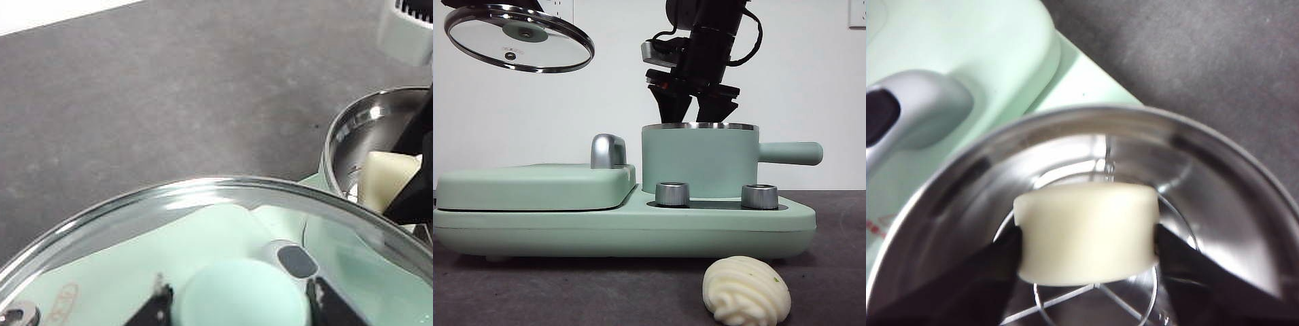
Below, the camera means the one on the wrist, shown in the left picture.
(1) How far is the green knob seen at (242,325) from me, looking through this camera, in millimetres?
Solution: Approx. 105 millimetres
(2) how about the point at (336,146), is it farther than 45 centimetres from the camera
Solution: No
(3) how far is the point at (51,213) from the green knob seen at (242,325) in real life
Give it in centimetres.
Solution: Approx. 38.3 centimetres
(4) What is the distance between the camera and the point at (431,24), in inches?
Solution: Approx. 9.6 inches
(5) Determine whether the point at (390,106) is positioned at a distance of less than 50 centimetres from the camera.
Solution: Yes
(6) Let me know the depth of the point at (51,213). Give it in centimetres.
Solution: Approx. 46.0 centimetres
